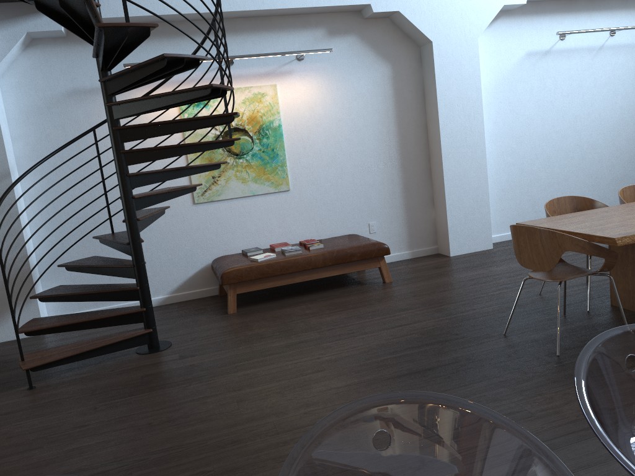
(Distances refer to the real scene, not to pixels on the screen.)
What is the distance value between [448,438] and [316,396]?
2419mm

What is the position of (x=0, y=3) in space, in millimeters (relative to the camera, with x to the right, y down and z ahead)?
(-2923, -2167, 5077)

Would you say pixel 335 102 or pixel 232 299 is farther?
pixel 335 102

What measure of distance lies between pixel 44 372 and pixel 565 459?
384 cm

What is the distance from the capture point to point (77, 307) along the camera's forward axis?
5872 mm

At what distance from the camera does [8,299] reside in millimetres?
4106

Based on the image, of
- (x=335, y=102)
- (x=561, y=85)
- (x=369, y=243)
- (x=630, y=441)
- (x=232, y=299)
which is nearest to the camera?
(x=630, y=441)

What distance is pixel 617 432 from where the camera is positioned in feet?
3.88

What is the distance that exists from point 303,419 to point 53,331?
2458 mm

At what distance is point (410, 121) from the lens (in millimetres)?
6699

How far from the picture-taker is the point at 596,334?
3813 mm

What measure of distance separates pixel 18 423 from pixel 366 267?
3.46 metres

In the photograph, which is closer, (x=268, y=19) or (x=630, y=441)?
(x=630, y=441)

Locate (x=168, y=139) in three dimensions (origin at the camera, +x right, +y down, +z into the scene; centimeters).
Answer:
(-161, -107, 592)

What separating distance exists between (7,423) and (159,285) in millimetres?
2632

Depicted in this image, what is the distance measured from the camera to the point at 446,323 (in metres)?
4.40

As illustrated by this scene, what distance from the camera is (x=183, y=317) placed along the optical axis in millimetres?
5503

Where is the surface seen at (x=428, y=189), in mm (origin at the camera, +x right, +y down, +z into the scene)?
(1392, -601, 6878)

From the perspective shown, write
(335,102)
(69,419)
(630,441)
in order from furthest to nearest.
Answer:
(335,102) > (69,419) > (630,441)

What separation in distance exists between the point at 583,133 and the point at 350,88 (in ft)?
11.1

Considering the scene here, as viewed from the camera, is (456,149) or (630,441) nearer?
(630,441)

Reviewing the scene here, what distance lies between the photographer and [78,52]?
558 cm

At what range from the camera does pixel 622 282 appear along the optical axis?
423 cm
